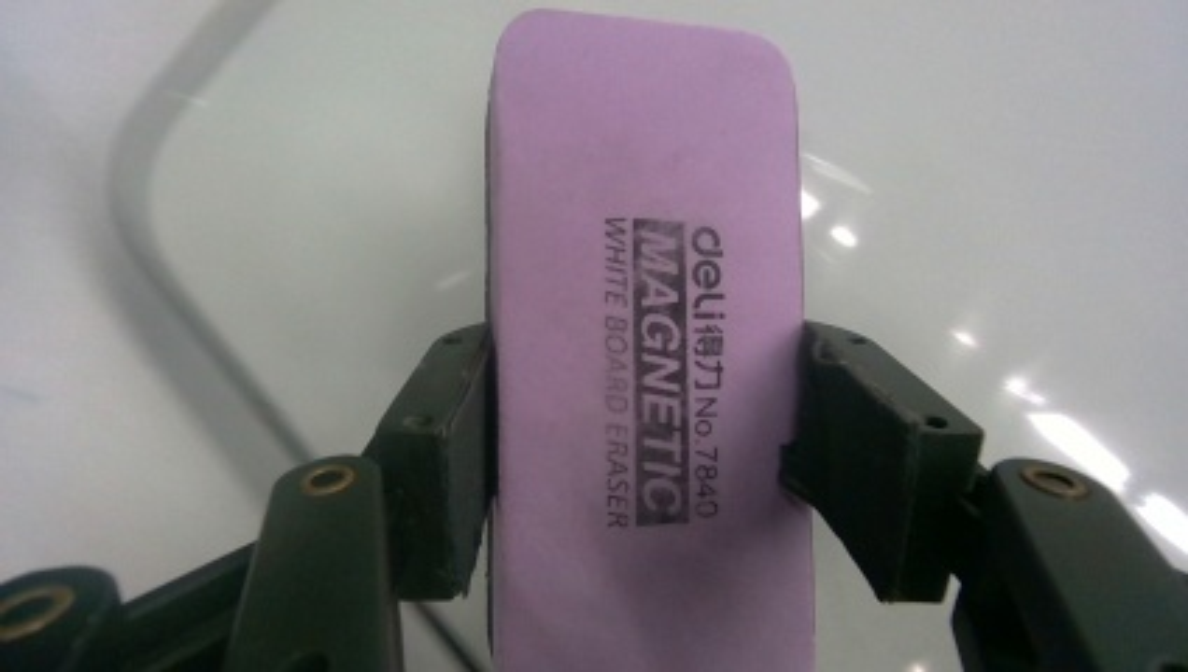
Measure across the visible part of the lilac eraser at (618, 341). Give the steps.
Physical span ≈ 4.6 cm
Edge pixels: (496, 343), (796, 339)
Span in pixels = √((796 − 496)² + (343 − 339)²) = 300 px
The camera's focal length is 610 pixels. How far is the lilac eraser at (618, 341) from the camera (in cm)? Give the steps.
Distance = focal length × physical span / span in pixels = 610 × 4.6 / 300 = 9.4 cm
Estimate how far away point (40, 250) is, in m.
0.173
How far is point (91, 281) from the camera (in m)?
0.174
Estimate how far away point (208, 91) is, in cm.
23.9
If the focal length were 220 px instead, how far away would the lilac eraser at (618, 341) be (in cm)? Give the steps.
Distance = focal length × physical span / span in pixels = 220 × 4.6 / 300 = 3.4 cm
